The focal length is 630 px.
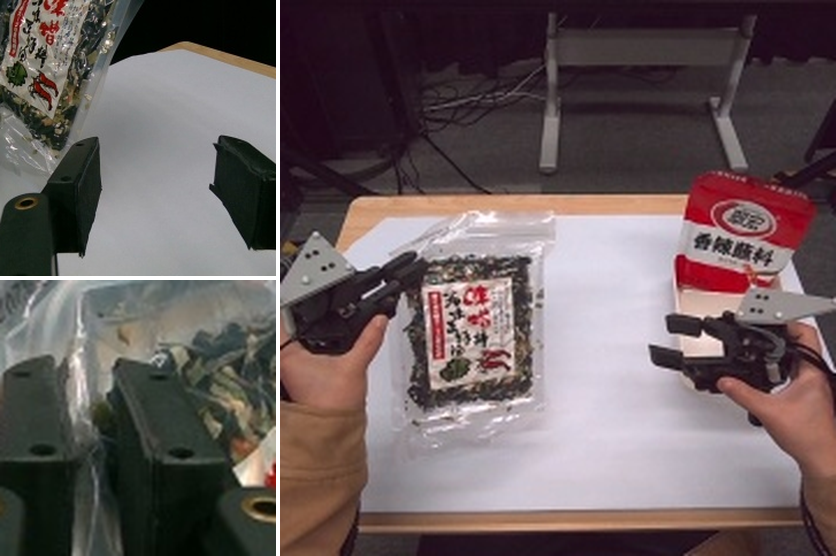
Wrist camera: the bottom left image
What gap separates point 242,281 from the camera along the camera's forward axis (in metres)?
0.18

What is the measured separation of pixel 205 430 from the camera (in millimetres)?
93

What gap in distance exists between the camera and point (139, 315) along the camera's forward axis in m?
0.16

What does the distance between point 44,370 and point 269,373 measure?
69 mm

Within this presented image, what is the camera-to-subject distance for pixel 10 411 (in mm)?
99

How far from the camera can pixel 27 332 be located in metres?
0.15

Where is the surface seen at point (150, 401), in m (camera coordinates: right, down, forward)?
(0.002, -0.002, 0.102)

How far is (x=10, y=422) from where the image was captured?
0.09 m

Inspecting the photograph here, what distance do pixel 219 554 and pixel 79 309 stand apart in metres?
0.09

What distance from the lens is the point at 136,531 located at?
92mm

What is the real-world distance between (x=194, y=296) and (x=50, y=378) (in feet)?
0.22

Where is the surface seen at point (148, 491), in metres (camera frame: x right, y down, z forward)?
(0.001, 0.010, 0.086)

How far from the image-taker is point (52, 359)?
13.6cm

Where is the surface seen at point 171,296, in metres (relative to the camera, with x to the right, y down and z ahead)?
(0.008, -0.032, 0.169)

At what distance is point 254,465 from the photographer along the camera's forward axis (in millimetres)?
146
